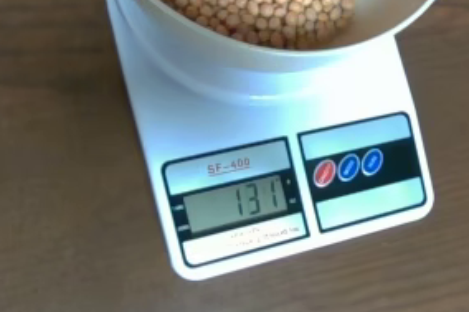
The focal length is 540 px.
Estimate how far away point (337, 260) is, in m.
0.307
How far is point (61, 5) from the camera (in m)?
0.285
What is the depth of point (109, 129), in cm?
28.3
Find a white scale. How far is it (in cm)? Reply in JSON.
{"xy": [286, 157], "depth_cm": 28.6}
